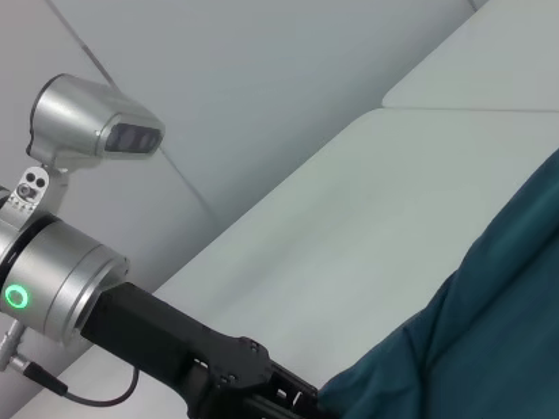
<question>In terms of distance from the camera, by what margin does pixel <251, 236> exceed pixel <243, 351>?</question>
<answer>13.3 inches</answer>
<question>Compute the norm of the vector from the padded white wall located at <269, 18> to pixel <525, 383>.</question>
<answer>22.0 inches</answer>
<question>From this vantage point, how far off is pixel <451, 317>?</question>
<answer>19.0 inches</answer>
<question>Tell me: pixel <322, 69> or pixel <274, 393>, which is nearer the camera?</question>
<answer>pixel <274, 393></answer>
